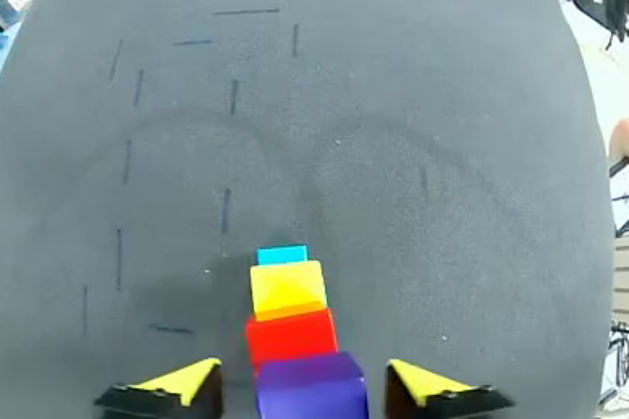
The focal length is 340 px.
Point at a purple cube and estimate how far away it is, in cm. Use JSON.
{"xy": [312, 403], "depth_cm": 8.7}
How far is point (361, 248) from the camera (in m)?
0.24
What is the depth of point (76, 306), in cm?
22.6
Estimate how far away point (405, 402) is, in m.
0.09
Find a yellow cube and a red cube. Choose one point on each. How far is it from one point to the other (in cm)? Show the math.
Yellow cube: at (288, 290), depth ≈ 14.7 cm
Red cube: at (303, 335), depth ≈ 11.6 cm
Difference across the image ≈ 1.3 cm
Depth difference = 14.7 − 11.6 = 3.1 cm
Total distance = √(difference across the image² + depth difference²) = √(1.3² + 3.1²) = 3.4 cm
